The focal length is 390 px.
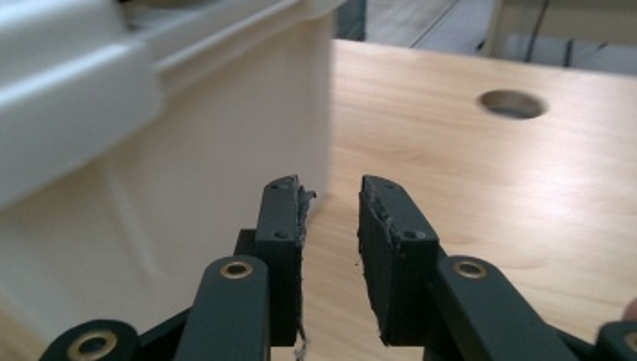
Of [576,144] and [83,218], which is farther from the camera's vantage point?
[576,144]

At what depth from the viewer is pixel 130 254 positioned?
0.108m

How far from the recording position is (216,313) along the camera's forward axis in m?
0.059

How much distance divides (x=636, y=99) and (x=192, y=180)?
1.165 ft

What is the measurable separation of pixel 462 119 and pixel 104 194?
0.273m

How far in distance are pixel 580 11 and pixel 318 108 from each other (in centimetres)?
134.3

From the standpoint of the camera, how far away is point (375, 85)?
359mm

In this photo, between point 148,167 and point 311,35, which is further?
point 311,35

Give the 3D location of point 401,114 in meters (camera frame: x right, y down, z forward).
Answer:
(0.066, -0.053, 0.318)

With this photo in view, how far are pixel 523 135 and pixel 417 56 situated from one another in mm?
158

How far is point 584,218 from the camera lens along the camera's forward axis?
22.1 centimetres

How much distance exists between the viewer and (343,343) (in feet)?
0.552

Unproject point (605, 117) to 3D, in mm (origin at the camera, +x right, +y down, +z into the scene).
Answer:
(213, -46, 300)

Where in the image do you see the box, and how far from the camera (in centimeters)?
[101,144], 8.0 centimeters

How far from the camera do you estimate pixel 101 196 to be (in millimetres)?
94

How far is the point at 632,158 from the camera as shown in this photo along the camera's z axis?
10.26 inches

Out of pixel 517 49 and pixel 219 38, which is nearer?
pixel 219 38

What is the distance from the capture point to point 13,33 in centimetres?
6.7
